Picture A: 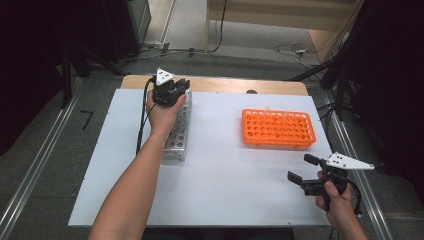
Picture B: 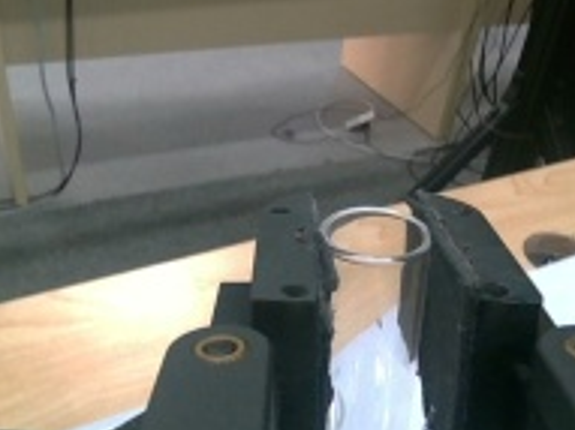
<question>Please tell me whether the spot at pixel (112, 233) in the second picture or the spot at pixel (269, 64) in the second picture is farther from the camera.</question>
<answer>The spot at pixel (269, 64) in the second picture.</answer>
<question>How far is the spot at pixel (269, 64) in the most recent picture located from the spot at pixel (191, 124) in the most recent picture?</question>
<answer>Roughly 1.7 feet.</answer>
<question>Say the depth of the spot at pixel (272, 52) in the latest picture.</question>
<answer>Roughly 7.9 feet.</answer>
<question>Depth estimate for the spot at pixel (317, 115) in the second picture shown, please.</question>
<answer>Roughly 6.6 feet.</answer>
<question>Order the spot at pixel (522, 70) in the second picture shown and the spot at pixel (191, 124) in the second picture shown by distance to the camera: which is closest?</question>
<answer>The spot at pixel (522, 70) in the second picture shown.</answer>
